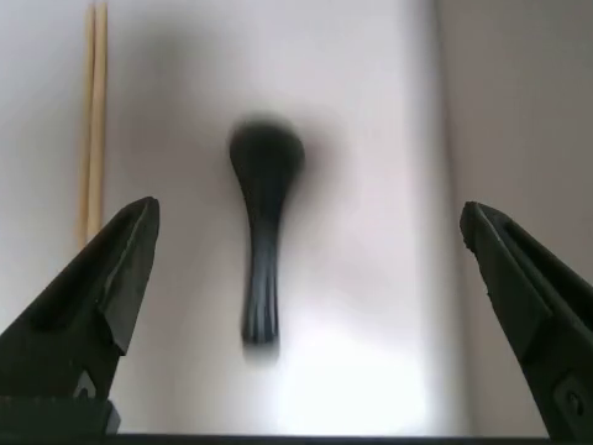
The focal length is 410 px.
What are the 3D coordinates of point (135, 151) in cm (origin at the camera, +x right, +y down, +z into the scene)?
(-10.9, -4.8, 26.9)

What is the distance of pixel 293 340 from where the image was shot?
27.2 centimetres

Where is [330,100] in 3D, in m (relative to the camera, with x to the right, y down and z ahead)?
(0.023, -0.084, 0.280)

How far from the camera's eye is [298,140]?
280 mm

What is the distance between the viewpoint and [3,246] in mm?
251

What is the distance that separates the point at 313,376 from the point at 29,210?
0.214 meters

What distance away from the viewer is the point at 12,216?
0.253 meters

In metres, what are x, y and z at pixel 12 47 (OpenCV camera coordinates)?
(-0.187, -0.115, 0.260)

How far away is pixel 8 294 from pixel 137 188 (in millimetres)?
104

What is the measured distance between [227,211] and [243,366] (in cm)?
10.3

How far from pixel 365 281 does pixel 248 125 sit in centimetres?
13.4

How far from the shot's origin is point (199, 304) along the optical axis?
0.877 ft

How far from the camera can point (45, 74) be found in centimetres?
26.3

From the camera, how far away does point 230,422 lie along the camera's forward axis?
0.860 feet

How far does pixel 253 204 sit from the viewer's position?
272mm

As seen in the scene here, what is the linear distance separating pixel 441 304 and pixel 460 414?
75 millimetres

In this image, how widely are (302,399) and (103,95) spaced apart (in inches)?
9.54

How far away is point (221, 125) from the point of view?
279mm
